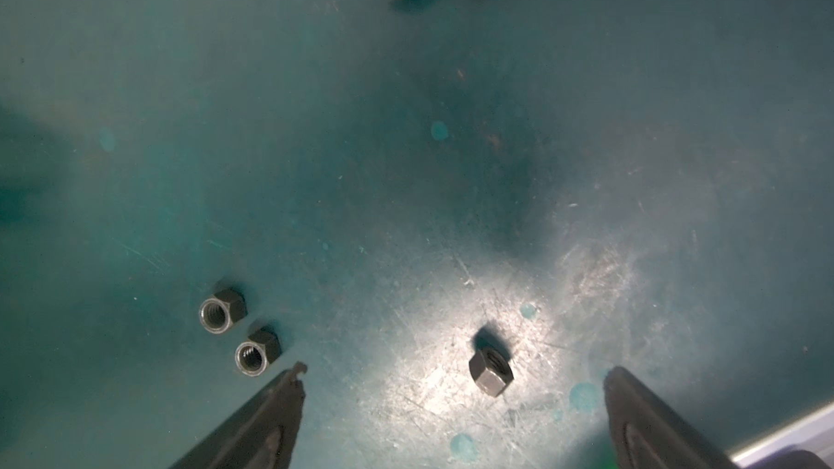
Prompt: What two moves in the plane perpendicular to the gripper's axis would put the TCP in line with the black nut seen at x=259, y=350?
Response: Left by 112 mm, down by 63 mm

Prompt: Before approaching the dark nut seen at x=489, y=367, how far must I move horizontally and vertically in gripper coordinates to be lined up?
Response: Right by 20 mm, down by 48 mm

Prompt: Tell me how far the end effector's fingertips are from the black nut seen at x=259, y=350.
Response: Around 145 mm

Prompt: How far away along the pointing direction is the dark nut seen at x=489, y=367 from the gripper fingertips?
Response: Around 44 mm

